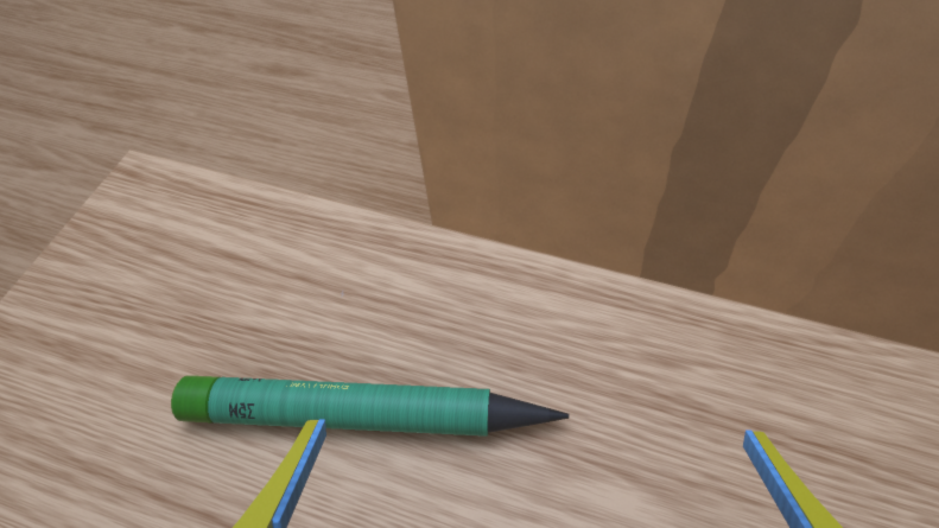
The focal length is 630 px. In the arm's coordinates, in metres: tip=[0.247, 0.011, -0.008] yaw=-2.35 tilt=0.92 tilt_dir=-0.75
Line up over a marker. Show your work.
Marker: pixel (353, 406)
Where the gripper would land if lowered vertically: (528, 500)
Offset right in the image: about -0.057 m
Offset up in the image: about 0.025 m
Image right, in the arm's axes = (cos(yaw), sin(yaw)) = (cos(-2.35), sin(-2.35)) = (-0.703, -0.711)
Image up, in the arm's axes = (-sin(yaw), cos(yaw)) = (0.711, -0.703)
Move = offset right * image right + offset up * image up = -0.057 * (-0.703, -0.711) + 0.025 * (0.711, -0.703) = (0.058, 0.023) m
Target = tip + move = (0.247, 0.011) + (0.058, 0.023) = (0.305, 0.034) m
Distance to move = sqrt(0.058^2 + 0.023^2) = 0.062 m
Lined up already (within 0.02 m)? 0.062 >= 0.02, so no
